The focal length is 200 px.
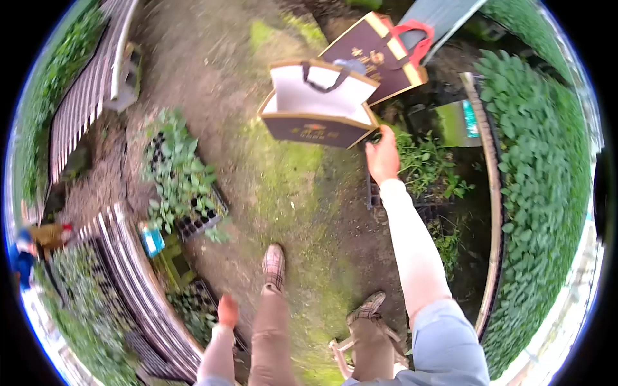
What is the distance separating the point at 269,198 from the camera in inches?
31.73

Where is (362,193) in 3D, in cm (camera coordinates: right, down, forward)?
(22.5, -1.7, 81.8)

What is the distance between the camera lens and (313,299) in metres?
0.86

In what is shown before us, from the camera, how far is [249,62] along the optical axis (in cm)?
73.5

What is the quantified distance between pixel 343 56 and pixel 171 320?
127.7 cm

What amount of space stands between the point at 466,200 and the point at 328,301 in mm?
993

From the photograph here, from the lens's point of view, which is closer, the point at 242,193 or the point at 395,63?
the point at 395,63

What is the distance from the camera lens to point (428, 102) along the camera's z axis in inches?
32.67

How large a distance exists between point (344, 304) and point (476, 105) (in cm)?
105.8

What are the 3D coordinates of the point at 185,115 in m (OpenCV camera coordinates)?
(-0.593, -0.394, 0.760)

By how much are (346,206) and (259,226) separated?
37.6 cm

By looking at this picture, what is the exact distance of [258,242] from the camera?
823 millimetres

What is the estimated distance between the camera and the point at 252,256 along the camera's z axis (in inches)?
32.49

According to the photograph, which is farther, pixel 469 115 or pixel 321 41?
pixel 321 41

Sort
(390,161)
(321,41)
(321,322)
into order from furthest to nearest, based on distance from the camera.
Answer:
(321,322)
(321,41)
(390,161)

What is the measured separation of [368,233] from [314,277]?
314 mm

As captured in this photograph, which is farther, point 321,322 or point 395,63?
point 321,322

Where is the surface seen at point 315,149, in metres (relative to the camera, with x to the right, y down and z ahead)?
(0.027, -0.192, 0.786)

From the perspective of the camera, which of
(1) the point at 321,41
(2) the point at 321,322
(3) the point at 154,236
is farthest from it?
(2) the point at 321,322

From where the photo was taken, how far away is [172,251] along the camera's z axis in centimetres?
69.0

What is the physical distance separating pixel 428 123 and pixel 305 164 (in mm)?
658

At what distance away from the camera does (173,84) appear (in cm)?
73.4

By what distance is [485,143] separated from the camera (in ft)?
1.59
